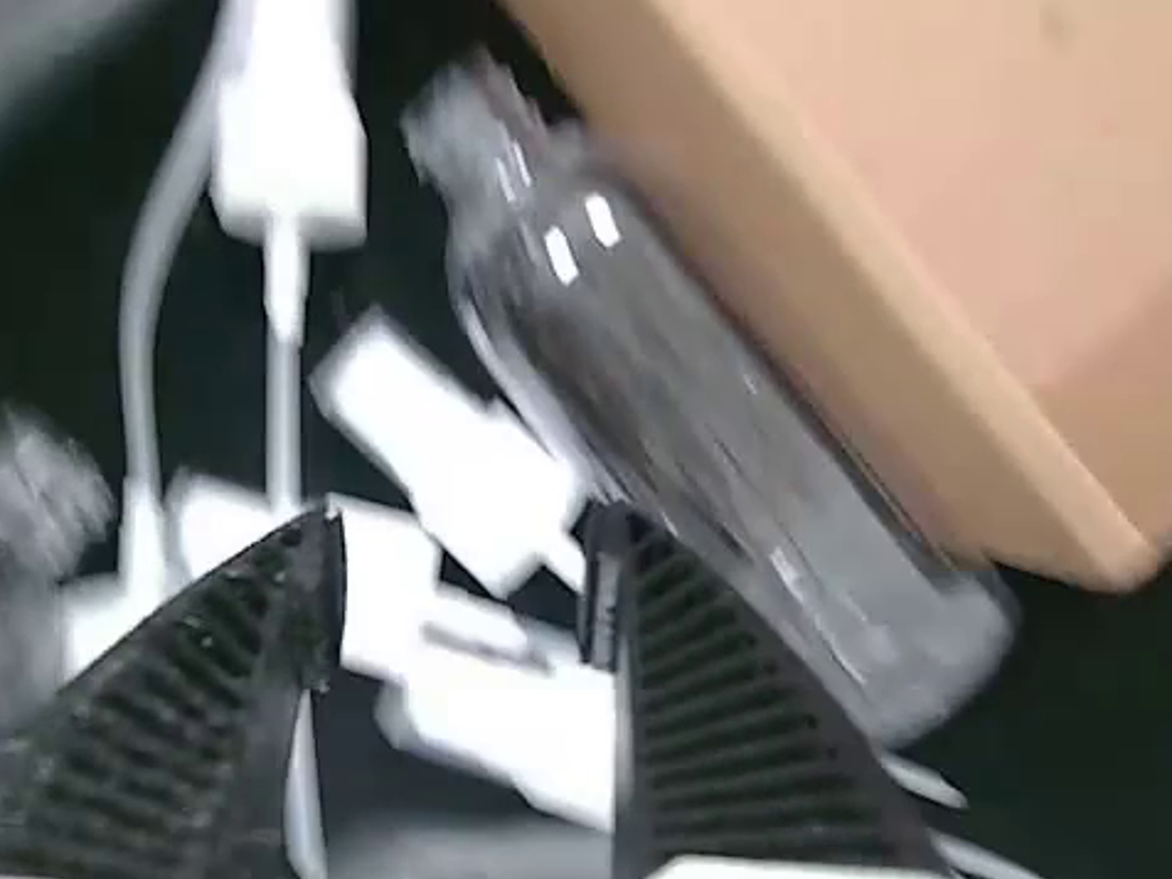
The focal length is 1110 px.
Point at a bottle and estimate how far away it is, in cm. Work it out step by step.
Location: (614, 353)
Opposite edges: (599, 483), (750, 345)
Size in the image = sqrt((750 - 599)^2 + (483 - 345)^2) = 205 px
Actual size: about 3.3 cm
Depth = focal length * actual size / size in the image = 1110 * 3.3 / 205 = 17.9 cm
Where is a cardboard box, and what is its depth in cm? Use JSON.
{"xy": [909, 67], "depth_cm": 19.5}
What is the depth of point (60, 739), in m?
0.10
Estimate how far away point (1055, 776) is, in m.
0.20
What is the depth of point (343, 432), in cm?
18.9
